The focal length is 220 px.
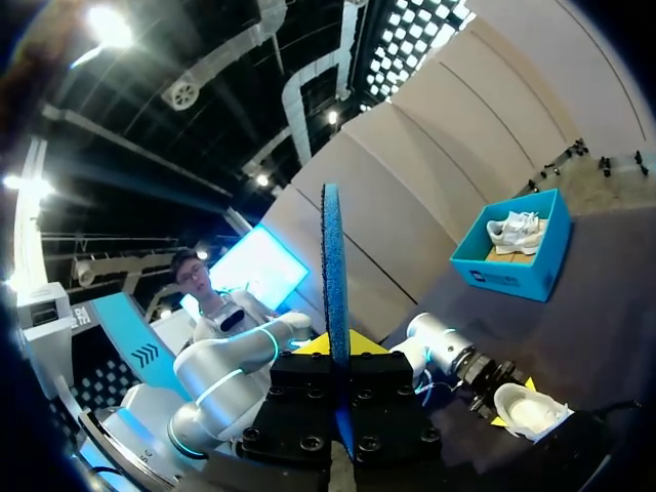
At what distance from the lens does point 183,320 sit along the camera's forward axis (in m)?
2.351

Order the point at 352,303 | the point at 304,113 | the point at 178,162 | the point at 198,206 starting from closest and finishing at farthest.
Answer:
the point at 352,303, the point at 178,162, the point at 198,206, the point at 304,113

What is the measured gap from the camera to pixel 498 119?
1538mm

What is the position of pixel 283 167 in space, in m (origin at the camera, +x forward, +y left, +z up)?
(5.985, 1.787, 2.541)

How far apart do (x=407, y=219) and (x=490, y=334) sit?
57.82 inches

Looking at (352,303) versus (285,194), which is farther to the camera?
(352,303)

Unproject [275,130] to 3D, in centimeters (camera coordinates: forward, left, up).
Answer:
(494.9, 181.6, 326.1)

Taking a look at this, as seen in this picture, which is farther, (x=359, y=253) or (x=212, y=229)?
(x=212, y=229)

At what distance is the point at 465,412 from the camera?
0.342 m

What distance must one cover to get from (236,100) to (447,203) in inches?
179.35

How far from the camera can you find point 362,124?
1.752 meters

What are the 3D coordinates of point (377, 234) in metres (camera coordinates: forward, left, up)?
(1.898, -0.309, 0.158)

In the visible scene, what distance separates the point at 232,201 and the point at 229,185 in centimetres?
52.5

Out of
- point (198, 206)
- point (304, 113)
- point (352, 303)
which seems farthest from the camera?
point (304, 113)

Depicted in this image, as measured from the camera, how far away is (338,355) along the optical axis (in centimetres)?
8.5

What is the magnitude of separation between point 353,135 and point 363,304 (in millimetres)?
1580

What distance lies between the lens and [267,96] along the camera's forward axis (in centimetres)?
381.7

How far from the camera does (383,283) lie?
6.526 feet

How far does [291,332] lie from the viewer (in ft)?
1.948

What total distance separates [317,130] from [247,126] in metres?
2.162

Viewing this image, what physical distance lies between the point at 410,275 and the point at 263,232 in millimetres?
1393

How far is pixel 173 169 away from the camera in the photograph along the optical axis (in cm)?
352.1
